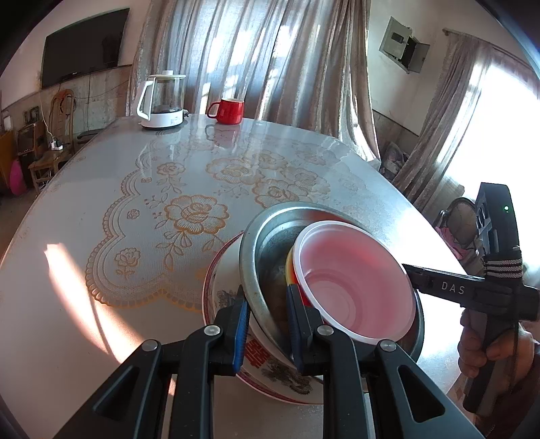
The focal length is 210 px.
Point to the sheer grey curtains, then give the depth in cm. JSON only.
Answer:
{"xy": [257, 57], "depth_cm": 123.2}

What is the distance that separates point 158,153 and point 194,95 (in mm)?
1430

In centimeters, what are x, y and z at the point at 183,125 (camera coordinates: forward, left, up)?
(53.5, 26.0, 34.0)

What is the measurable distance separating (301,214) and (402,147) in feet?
9.634

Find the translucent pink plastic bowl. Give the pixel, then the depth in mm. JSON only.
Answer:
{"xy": [354, 287], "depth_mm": 170}

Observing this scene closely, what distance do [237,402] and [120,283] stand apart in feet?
0.525

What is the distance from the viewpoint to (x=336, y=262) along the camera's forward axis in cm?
17.7

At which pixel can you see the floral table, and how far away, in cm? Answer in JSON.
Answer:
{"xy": [142, 236], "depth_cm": 22.1}

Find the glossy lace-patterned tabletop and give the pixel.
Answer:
[101,270]

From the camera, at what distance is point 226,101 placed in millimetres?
557

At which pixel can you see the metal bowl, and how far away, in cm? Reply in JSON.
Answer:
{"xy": [267, 243], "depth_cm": 15.3}

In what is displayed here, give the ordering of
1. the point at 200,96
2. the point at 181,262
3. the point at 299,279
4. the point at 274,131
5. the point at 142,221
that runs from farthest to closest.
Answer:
1. the point at 200,96
2. the point at 274,131
3. the point at 142,221
4. the point at 181,262
5. the point at 299,279

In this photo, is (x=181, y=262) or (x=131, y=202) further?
(x=131, y=202)

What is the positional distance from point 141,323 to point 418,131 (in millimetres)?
3087

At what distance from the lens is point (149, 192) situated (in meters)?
0.282

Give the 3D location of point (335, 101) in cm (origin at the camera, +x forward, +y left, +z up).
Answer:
(143.8, -57.1, 114.9)

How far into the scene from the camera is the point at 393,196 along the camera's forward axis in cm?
54.2

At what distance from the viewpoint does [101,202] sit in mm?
239

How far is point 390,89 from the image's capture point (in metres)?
1.705

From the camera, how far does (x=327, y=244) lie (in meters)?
0.174

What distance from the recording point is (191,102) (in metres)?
1.391

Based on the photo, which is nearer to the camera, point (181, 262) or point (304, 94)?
point (181, 262)
